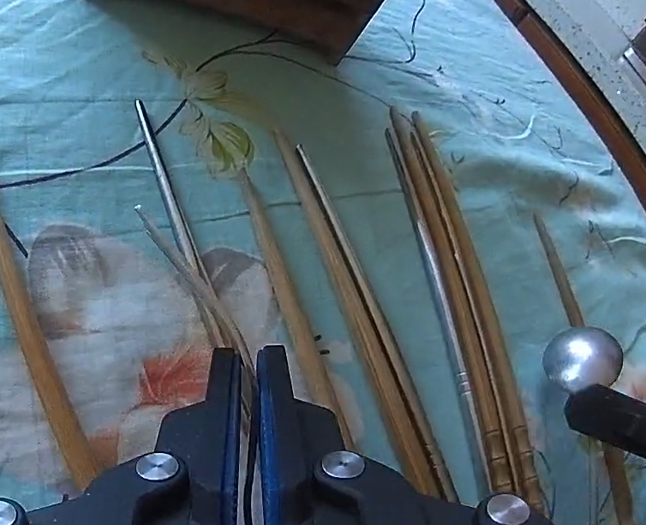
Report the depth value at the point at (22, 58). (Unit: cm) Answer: 18.2 centimetres
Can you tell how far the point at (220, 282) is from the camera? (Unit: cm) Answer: 18.0 centimetres
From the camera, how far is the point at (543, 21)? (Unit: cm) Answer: 53.4 centimetres
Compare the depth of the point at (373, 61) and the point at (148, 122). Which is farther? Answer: the point at (373, 61)
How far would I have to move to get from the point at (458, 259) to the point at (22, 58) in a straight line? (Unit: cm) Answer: 21.5 centimetres
